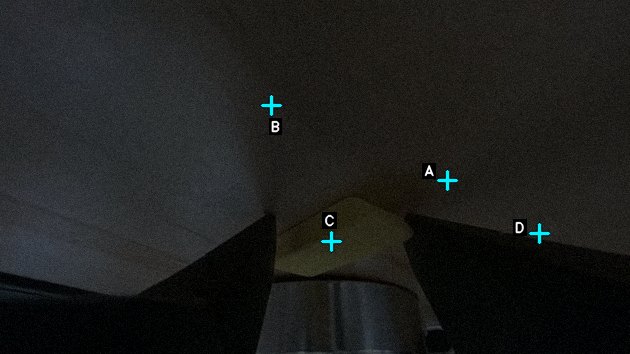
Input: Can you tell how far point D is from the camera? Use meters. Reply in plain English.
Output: Point D is at a depth of 0.120 m.
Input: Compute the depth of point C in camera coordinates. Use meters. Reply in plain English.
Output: Looking through the camera, point C is about 0.109 m away.
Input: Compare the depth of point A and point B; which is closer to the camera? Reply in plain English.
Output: From the camera's viewpoint, the closer of point A and point B is point B.
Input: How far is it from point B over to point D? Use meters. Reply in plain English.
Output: Measured point to point, point B and point D are 0.114 m apart.
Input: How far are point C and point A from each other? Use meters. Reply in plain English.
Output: The real-world distance between point C and point A is approximately 0.043 m.
